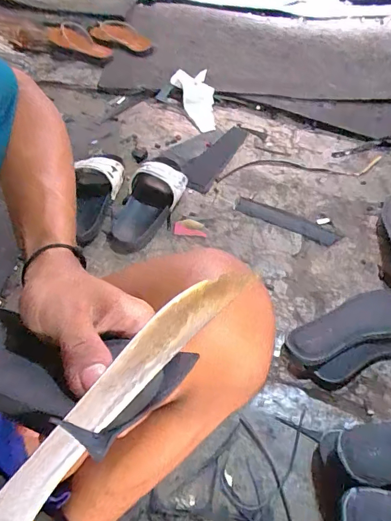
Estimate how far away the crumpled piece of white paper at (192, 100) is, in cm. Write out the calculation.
Edge pixels: (180, 69), (204, 132)
Real size ≈ 19.1 cm
Size in the image = √((204 − 180)² + (132 − 69)²) = 67 px
Focal length ≈ 400 px
Depth = focal length × real size ÷ size in the image = 400 × 19.1 ÷ 67 = 114.0 cm
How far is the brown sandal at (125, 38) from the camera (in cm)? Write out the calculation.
Edge pixels: (89, 28), (153, 49)
Real size ≈ 22.2 cm
Size in the image = √((153 − 89)² + (49 − 28)²) = 67 px
Depth = focal length × real size ÷ size in the image = 400 × 22.2 ÷ 67 = 132.5 cm
